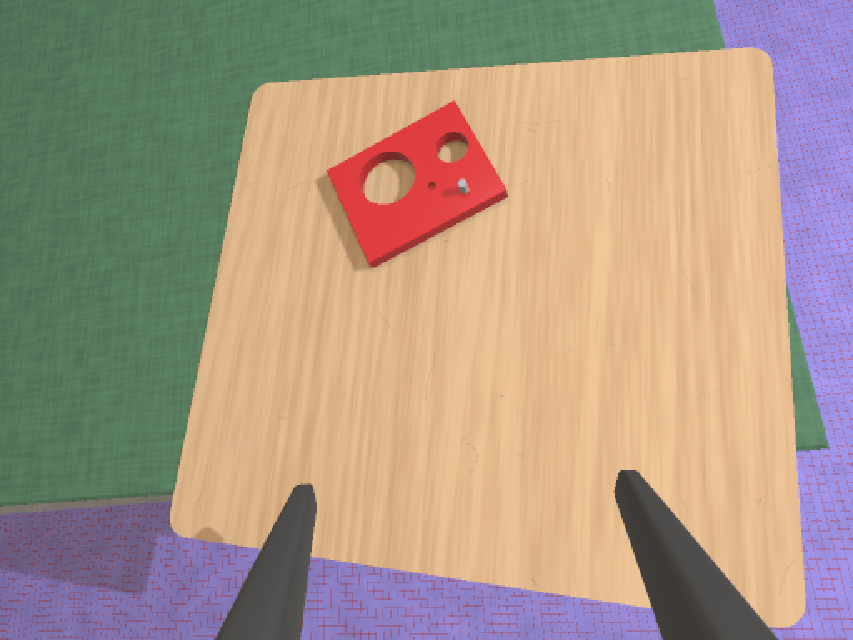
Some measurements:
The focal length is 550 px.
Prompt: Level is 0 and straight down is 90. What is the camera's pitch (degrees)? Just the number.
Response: 70

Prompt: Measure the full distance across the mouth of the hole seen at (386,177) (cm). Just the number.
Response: 3.4

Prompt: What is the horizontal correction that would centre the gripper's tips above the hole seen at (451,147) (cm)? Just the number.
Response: 18.7

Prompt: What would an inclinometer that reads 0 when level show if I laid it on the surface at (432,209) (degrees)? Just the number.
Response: 0

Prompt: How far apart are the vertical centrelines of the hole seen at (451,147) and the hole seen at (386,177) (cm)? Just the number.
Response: 4.2

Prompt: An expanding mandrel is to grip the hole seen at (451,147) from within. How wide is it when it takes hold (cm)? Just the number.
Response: 2.0

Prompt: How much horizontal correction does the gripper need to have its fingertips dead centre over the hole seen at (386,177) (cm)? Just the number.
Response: 18.2

